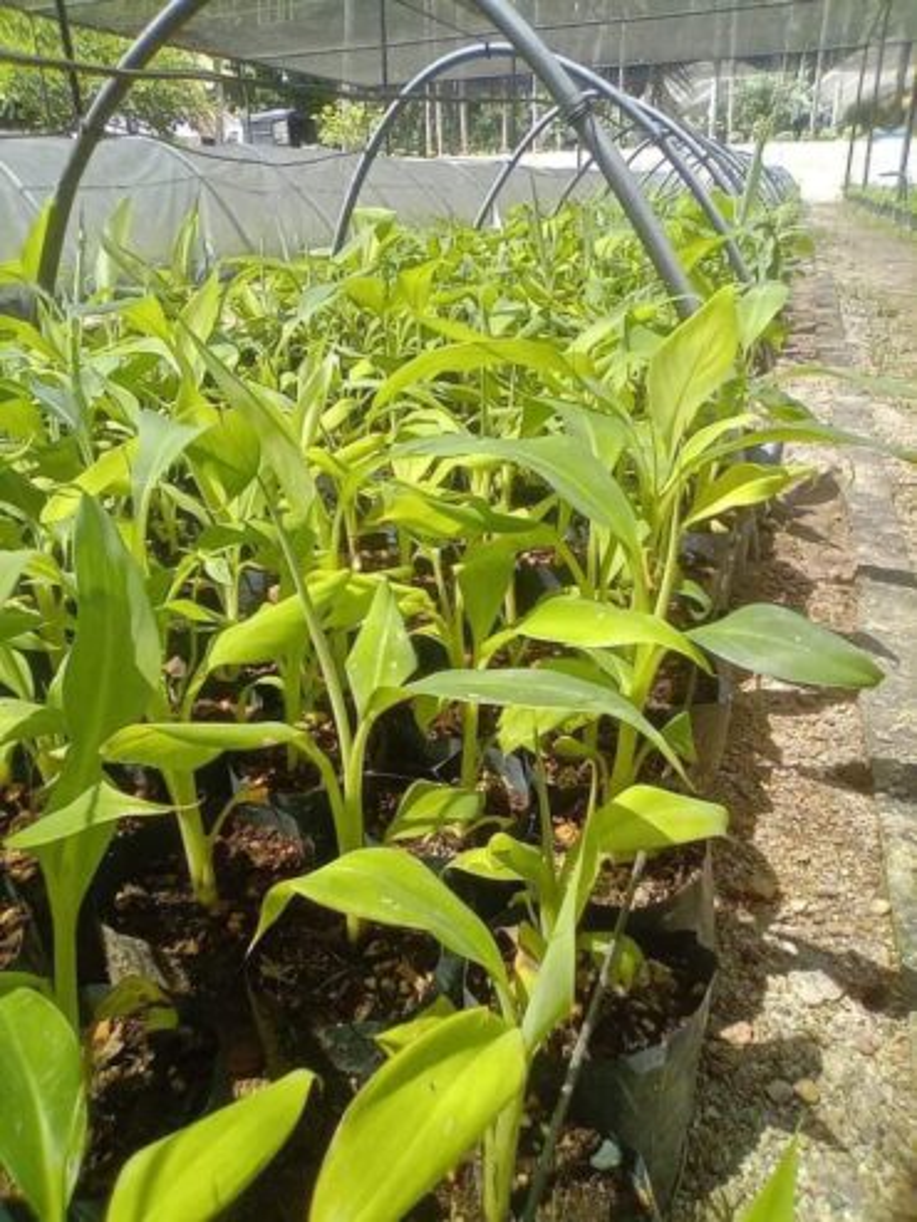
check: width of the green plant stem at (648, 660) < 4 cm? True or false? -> True.
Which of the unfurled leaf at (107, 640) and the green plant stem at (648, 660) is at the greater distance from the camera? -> green plant stem
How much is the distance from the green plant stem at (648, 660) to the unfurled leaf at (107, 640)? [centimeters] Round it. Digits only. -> 42
